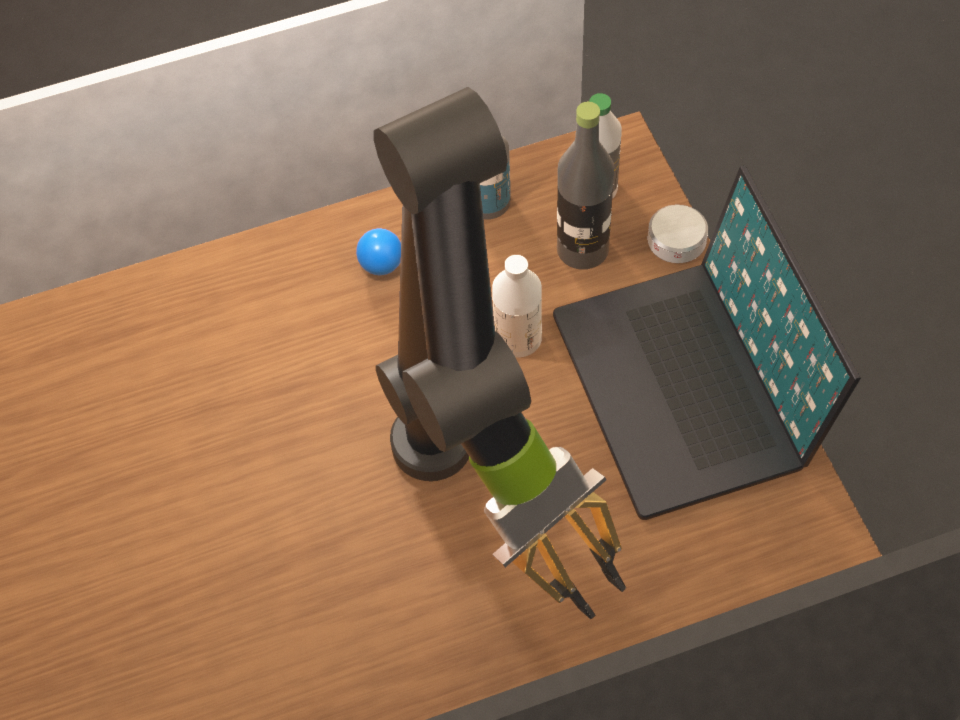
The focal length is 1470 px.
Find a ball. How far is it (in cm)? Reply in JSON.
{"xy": [379, 251], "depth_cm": 207.8}
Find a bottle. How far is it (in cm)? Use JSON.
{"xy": [584, 194], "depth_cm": 197.3}
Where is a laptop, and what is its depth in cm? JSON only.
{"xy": [712, 366], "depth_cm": 201.6}
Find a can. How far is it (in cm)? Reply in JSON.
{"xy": [677, 233], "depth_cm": 210.7}
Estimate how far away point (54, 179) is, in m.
2.33
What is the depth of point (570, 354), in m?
2.04
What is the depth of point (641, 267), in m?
2.12
